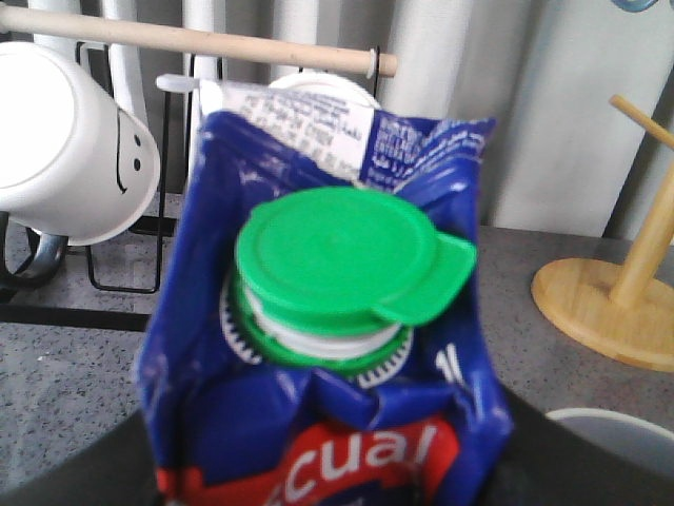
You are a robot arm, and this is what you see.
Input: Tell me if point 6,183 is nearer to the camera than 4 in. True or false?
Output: False.
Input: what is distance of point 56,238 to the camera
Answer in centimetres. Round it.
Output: ~28 cm.
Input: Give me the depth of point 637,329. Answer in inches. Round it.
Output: ~15 in.
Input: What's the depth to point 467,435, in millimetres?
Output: ~67 mm.
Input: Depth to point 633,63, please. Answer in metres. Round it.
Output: ~0.43 m.
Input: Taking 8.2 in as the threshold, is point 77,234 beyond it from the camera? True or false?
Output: True.
